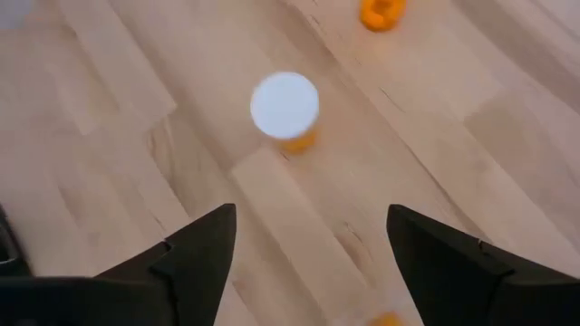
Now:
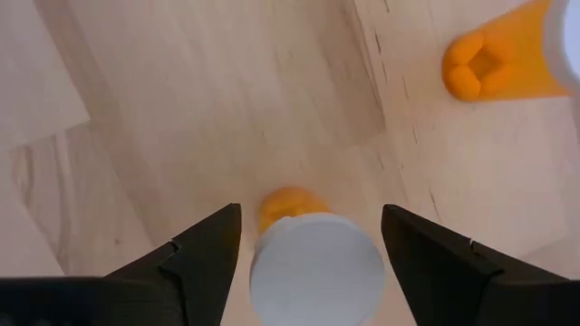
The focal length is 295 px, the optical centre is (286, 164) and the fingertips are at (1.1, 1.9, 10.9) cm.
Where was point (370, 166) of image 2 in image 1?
[335, 85]
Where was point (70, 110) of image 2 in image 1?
[168, 103]
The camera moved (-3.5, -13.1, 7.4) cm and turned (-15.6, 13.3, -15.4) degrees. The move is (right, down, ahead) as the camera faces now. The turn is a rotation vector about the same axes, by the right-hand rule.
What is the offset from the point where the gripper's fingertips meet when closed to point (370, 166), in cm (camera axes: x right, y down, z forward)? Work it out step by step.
Same point in image 1: (335, 85)
Lens distortion: small
With the camera's turn undone = (335, 85) rotated by (15.6, -13.3, 15.4) degrees = (301, 2)
Parallax in y = 2 - 166 = -164 px
Pixels from centre = 2 - 164 = -162 px
Depth = (focal length * move down - pixels from centre * move ahead) / parallax = (295 * (-13.1) - (-162) * 7.4) / (-164) = (-3864.5 - (-1198.8)) / (-164) = -2665.7 / (-164) = 16.3 cm
Right of the camera = (x - centre x) * depth / focal length = (370 - 286) * 16.3 / 295 = 4.6 cm
Down from the camera = (y - centre y) * depth / focal length = (166 - 164) * 16.3 / 295 = 0.1 cm
Offset = (right, down, depth) - fingertips = (4.6, 0.1, 16.3) - (1.1, 1.9, 10.9) = (3.5, -1.8, 5.4) cm
Between the fingers? no
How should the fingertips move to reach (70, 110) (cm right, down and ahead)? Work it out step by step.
Same point in image 1: (168, 103)
Lens distortion: small
With the camera's turn undone = (168, 103) rotated by (15.6, -13.3, 15.4) degrees = (97, -53)
Parallax in y = -53 - 110 = -163 px
Pixels from centre = -53 - 164 = -217 px
Depth = (focal length * move down - pixels from centre * move ahead) / parallax = (295 * (-13.1) - (-217) * 7.4) / (-163) = (-3864.5 - (-1605.8)) / (-163) = -2258.7 / (-163) = 13.9 cm
Right of the camera = (x - centre x) * depth / focal length = (70 - 286) * 13.9 / 295 = -10.2 cm
Down from the camera = (y - centre y) * depth / focal length = (110 - 164) * 13.9 / 295 = -2.5 cm
Offset = (right, down, depth) - fingertips = (-10.2, -2.5, 13.9) - (1.1, 1.9, 10.9) = (-11.3, -4.4, 3.0) cm
Between the fingers? no
